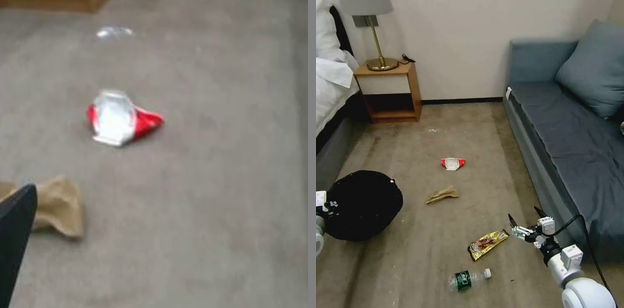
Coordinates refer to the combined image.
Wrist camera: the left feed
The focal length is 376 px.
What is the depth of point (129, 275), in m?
0.536
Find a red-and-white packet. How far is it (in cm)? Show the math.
Location: (122, 120)
Endpoints: (90, 104), (142, 137)
Apparent size = √((142 − 90)² + (137 − 104)²) = 62 px
Actual size ≈ 12.5 cm
Distance from the camera = focal length × actual size / apparent size = 376 × 12.5 / 62 = 75.8 cm
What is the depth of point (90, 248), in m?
0.572
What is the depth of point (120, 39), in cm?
114.6
